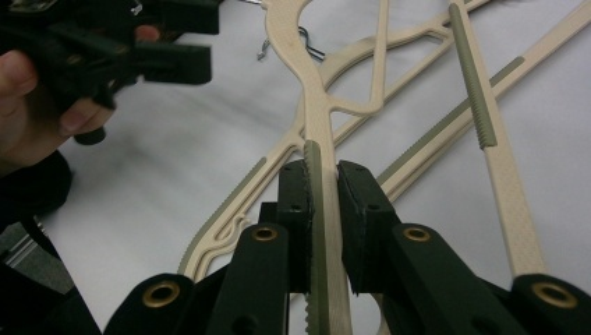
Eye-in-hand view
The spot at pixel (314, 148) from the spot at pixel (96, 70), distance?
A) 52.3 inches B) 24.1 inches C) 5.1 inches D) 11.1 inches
C)
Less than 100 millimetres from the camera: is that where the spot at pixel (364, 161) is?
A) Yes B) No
B)
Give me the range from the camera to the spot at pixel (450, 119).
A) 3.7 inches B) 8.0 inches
B)
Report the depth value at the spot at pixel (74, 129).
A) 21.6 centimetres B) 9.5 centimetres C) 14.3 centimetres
A)
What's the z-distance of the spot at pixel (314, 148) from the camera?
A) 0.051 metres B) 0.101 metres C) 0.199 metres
B)
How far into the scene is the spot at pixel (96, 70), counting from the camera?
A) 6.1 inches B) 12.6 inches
A)
